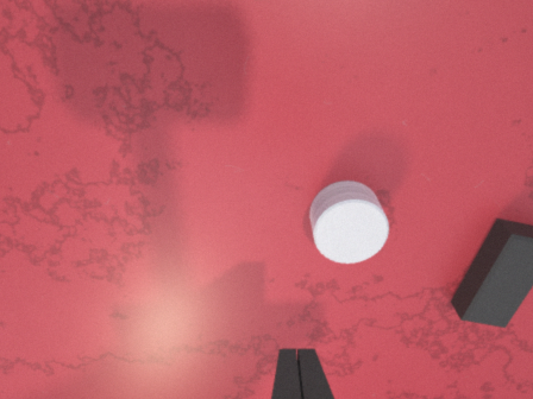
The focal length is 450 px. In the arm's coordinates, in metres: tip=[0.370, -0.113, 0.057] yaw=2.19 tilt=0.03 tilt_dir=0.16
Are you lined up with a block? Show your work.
Block: at (503, 272)
Spot straight below the gripper: (285, 224)
Error right in the picture ≈ 0.103 m
Error up in the picture ≈ -0.018 m
Picture right, in the arm's axes = (cos(yaw), sin(yaw)) = (cos(2.19), sin(2.19)) = (-0.580, 0.814)
Picture up, in the arm's axes = (-sin(yaw), cos(yaw)) = (-0.814, -0.580)
Move = error right · picture right + error up · picture up = 0.103 · (-0.580, 0.814) + (-0.018) · (-0.814, -0.580) = (-0.045, 0.094) m
Target = tip + move = (0.370, -0.113) + (-0.045, 0.094) = (0.325, -0.019) m
Length of the move = √((-0.045)² + 0.094²) = 0.104 m
Lined up (within 0.02 m)? 0.104 ≥ 0.02, so no
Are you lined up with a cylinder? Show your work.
Cylinder: at (347, 222)
Spot straight below the gripper: (285, 224)
Error right in the picture ≈ 0.026 m
Error up in the picture ≈ 0.013 m
Picture right, in the arm's axes = (cos(yaw), sin(yaw)) = (cos(2.19), sin(2.19)) = (-0.580, 0.814)
Picture up, in the arm's axes = (-sin(yaw), cos(yaw)) = (-0.814, -0.580)
Move = error right · picture right + error up · picture up = 0.026 · (-0.580, 0.814) + 0.013 · (-0.814, -0.580) = (-0.026, 0.014) m
Target = tip + move = (0.370, -0.113) + (-0.026, 0.014) = (0.344, -0.099) m
Length of the move = √((-0.026)² + 0.014²) = 0.030 m
Lined up (within 0.02 m)? 0.030 ≥ 0.02, so no
